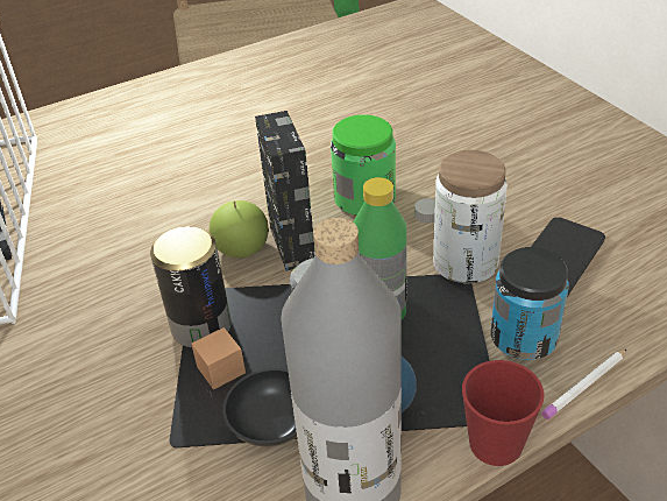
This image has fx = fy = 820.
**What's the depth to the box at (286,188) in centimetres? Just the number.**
90.5

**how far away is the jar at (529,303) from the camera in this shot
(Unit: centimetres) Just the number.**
79.9

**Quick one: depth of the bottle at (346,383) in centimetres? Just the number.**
58.4

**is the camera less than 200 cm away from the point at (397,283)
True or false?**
true

